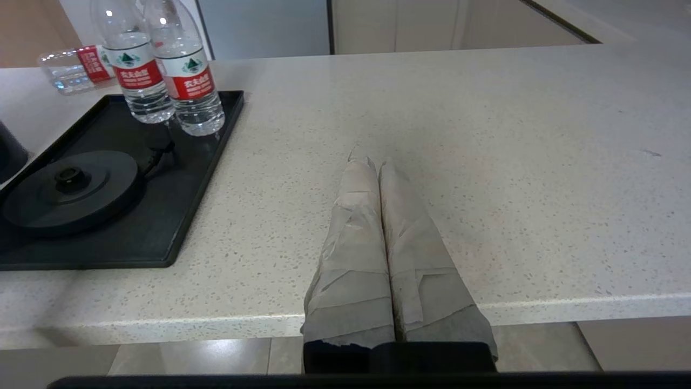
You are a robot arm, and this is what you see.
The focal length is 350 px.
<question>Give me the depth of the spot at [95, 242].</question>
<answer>Relative to the camera, the spot at [95, 242] sits at a depth of 36.4cm.</answer>
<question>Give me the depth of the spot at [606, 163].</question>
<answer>Relative to the camera, the spot at [606, 163] sits at a depth of 40.7cm.</answer>
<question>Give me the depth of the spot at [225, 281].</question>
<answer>Relative to the camera, the spot at [225, 281] sits at a depth of 32.2cm.</answer>
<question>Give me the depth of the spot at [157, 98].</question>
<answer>Relative to the camera, the spot at [157, 98] sits at a depth of 52.3cm.</answer>
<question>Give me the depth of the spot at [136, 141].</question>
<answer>Relative to the camera, the spot at [136, 141] sits at a depth of 49.7cm.</answer>
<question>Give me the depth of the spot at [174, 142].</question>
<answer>Relative to the camera, the spot at [174, 142] sits at a depth of 47.6cm.</answer>
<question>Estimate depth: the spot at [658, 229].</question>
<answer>The distance from the camera to the spot at [658, 229] comes out to 33.4cm.</answer>
